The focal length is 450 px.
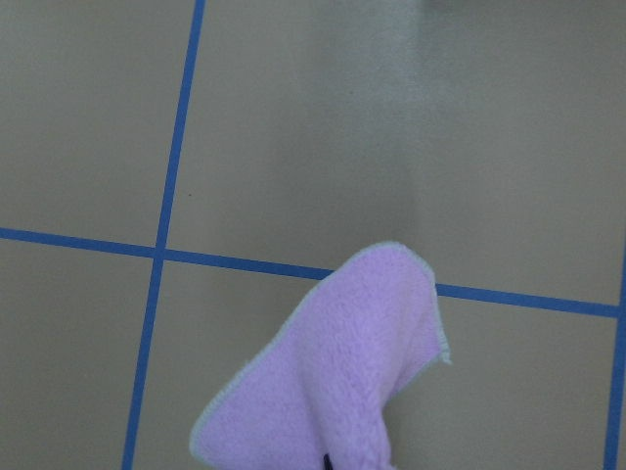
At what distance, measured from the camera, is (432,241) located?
389 mm

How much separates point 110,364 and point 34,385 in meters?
0.077

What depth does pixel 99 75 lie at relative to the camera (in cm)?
43.7

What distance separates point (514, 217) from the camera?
0.382 metres

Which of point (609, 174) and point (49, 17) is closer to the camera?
point (609, 174)

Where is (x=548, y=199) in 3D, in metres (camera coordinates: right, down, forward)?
(0.197, -0.029, 0.380)

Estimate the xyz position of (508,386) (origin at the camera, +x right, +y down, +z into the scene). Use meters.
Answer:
(0.160, 0.126, 0.372)

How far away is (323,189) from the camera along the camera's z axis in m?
0.403

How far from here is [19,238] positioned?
0.434m

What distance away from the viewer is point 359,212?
39.8 centimetres

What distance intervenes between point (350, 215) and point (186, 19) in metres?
0.246

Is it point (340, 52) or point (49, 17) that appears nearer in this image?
point (340, 52)

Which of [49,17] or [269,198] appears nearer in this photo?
[269,198]

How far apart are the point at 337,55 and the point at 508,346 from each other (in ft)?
0.960

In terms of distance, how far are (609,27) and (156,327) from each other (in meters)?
0.475

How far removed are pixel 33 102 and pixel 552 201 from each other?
0.490 meters

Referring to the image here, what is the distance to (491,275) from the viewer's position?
0.381 meters

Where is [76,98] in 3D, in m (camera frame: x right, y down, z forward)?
(-0.230, -0.131, 0.438)

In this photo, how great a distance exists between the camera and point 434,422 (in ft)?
1.236

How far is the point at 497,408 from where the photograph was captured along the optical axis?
37.2cm

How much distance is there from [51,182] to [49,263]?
0.256 ft
